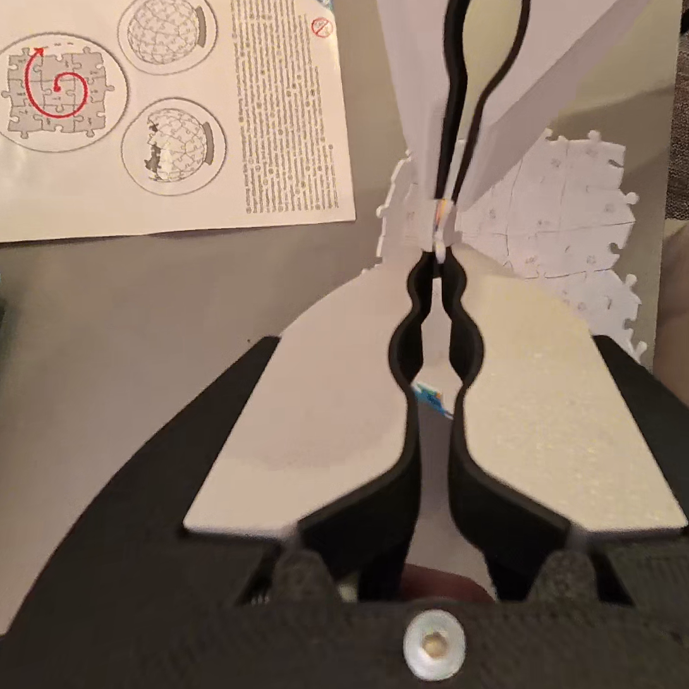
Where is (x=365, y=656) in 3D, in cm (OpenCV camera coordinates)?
(0.3, 2.9, 5.2)

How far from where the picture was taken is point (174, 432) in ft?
0.275

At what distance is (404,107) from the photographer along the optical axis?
102mm

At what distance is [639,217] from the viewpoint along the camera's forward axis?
0.264 metres

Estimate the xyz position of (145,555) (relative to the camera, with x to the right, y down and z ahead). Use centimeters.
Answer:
(-2.2, 2.4, 6.9)

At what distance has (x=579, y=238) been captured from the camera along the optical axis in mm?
208

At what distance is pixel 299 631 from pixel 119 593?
2.3cm

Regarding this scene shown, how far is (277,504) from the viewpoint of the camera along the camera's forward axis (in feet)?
0.233

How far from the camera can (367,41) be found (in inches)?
10.71

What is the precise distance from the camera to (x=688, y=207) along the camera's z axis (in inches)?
37.78

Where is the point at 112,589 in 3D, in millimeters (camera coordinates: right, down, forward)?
(-24, 26, 66)

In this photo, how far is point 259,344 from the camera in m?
0.098

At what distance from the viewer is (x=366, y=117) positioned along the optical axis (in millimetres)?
271
